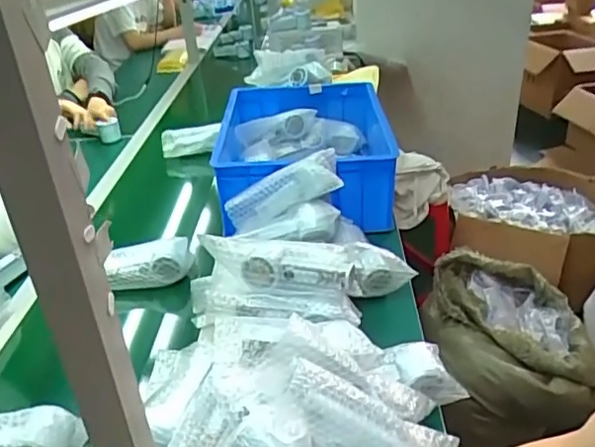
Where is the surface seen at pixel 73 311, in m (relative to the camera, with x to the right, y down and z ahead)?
(-0.165, 0.064, 0.422)

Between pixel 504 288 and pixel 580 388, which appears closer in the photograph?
pixel 580 388

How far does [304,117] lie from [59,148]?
943mm

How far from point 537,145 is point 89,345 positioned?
2686 millimetres

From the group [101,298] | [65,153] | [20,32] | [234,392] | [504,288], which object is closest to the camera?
[20,32]

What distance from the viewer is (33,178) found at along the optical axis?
358 mm

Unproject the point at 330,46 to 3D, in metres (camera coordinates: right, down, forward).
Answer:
(0.096, -0.509, 1.654)

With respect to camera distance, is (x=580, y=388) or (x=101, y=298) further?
(x=580, y=388)

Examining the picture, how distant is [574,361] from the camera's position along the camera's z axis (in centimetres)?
122.8

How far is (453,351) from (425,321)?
3.86 inches

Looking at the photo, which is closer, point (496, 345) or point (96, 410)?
point (96, 410)

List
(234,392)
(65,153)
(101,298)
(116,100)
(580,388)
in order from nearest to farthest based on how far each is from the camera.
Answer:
(65,153), (101,298), (234,392), (580,388), (116,100)

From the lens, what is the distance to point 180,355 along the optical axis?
2.636 ft

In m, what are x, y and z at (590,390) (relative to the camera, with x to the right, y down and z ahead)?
(0.622, 0.354, 1.218)

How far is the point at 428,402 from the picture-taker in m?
0.69

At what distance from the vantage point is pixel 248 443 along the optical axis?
56.4 cm

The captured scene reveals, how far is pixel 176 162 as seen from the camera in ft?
4.75

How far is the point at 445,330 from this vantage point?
1.35m

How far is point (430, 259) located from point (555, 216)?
0.40 m

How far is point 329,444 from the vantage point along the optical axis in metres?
0.60

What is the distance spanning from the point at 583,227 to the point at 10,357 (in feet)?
5.11

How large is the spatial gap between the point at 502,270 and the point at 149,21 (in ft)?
5.74

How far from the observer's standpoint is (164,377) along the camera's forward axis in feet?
2.55
